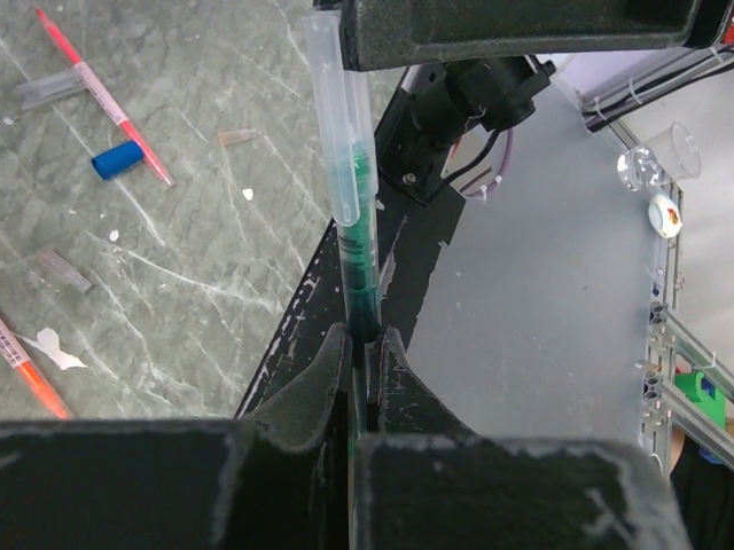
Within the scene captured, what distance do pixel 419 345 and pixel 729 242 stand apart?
109.8cm

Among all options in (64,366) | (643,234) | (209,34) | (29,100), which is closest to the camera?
(64,366)

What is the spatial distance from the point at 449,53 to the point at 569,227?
610 millimetres

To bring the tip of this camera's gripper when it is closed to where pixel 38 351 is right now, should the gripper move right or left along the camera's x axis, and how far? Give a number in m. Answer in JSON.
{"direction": "left", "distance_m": 0.201}

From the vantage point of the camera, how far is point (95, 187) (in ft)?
1.14

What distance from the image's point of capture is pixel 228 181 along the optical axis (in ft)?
1.32

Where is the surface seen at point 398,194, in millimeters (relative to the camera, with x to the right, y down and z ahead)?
(32, -81, 496)

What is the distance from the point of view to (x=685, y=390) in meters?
0.72

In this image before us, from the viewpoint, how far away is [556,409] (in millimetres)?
552

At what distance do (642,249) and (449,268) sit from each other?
0.43 meters

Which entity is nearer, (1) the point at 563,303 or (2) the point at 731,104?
(1) the point at 563,303

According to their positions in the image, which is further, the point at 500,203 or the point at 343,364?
the point at 500,203

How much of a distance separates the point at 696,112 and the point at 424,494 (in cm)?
109.9

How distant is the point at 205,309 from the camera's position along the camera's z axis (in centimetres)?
36.9

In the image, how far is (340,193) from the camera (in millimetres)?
104

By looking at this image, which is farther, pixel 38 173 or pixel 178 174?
pixel 178 174

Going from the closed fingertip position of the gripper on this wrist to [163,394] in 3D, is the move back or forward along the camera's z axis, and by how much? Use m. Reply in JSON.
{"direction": "forward", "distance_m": 0.191}

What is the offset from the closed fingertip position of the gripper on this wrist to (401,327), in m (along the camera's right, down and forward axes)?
(0.032, 0.030, 0.309)

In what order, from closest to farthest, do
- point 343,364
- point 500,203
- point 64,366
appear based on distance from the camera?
1. point 343,364
2. point 64,366
3. point 500,203

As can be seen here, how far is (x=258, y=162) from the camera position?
1.386 feet

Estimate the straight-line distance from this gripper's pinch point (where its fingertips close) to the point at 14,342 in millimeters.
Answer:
256

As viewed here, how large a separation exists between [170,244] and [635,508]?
37.5 centimetres

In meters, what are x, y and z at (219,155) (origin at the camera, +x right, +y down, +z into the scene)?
(-0.118, -0.096, 0.405)

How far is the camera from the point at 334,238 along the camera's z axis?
445 millimetres

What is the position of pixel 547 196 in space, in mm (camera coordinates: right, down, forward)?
(238, -103, 641)

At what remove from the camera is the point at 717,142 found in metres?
0.93

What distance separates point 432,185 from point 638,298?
41.1 centimetres
